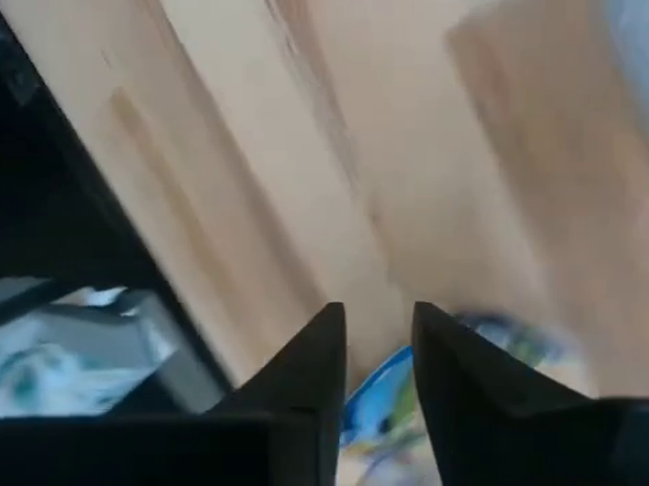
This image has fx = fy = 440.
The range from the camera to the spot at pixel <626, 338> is 131 mm.
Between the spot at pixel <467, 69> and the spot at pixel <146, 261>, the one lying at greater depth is the spot at pixel <146, 261>.
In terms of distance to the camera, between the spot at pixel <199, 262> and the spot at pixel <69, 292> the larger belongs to the spot at pixel <69, 292>.
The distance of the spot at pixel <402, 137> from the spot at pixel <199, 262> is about 131 mm.
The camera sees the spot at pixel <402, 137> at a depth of 141 mm.
